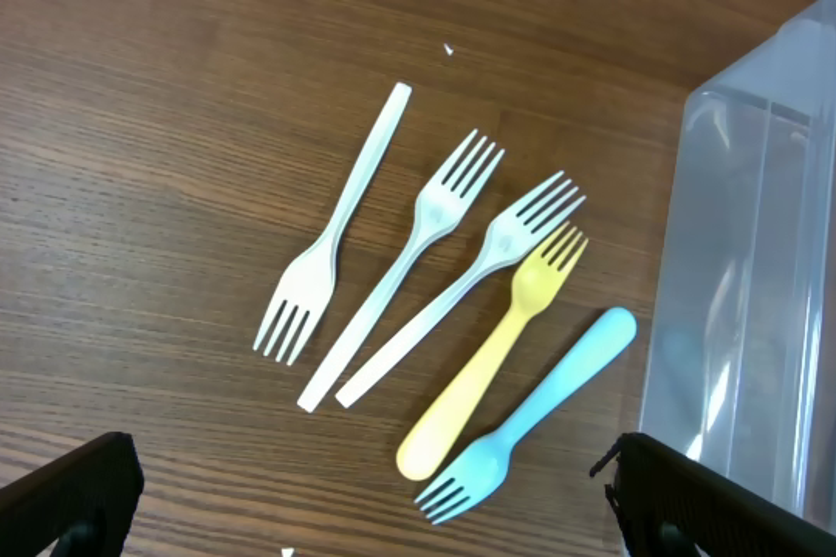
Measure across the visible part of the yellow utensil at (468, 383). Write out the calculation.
True span ≈ 16.5 cm
Endpoints: (406, 477), (573, 227)
Apparent span = sqrt((573 - 406)^2 + (477 - 227)^2) = 301 px
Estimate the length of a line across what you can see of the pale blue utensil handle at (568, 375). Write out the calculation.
True span ≈ 10.1 cm
Endpoints: (503, 441), (630, 314)
Apparent span = sqrt((630 - 503)^2 + (441 - 314)^2) = 180 px
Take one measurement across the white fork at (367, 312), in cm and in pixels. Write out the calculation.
True span ≈ 17.9 cm
Endpoints: (304, 409), (485, 137)
Apparent span = sqrt((485 - 304)^2 + (409 - 137)^2) = 327 px
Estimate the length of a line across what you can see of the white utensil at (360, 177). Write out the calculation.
True span ≈ 15.2 cm
Endpoints: (284, 330), (407, 85)
Apparent span = sqrt((407 - 284)^2 + (330 - 85)^2) = 274 px
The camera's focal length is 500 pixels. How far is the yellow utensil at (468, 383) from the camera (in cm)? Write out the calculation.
Distance = focal length * true span / apparent span = 500 * 16.5 / 301 = 27.4 cm
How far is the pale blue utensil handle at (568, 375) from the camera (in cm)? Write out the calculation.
Distance = focal length * true span / apparent span = 500 * 10.1 / 180 = 28.1 cm
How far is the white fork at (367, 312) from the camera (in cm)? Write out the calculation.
Distance = focal length * true span / apparent span = 500 * 17.9 / 327 = 27.4 cm
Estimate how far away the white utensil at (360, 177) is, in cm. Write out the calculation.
Distance = focal length * true span / apparent span = 500 * 15.2 / 274 = 27.7 cm
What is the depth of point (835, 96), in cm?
21.4
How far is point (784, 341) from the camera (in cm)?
20.9
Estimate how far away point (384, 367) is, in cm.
25.8
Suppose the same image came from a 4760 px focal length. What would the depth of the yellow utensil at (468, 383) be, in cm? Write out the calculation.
Distance = focal length * true span / apparent span = 4760 * 16.5 / 301 = 260.9 cm
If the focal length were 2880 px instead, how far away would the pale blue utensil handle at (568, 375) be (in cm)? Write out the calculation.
Distance = focal length * true span / apparent span = 2880 * 10.1 / 180 = 161.6 cm
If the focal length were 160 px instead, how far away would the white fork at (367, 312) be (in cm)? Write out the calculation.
Distance = focal length * true span / apparent span = 160 * 17.9 / 327 = 8.8 cm
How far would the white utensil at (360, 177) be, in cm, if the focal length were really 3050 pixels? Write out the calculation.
Distance = focal length * true span / apparent span = 3050 * 15.2 / 274 = 169.2 cm
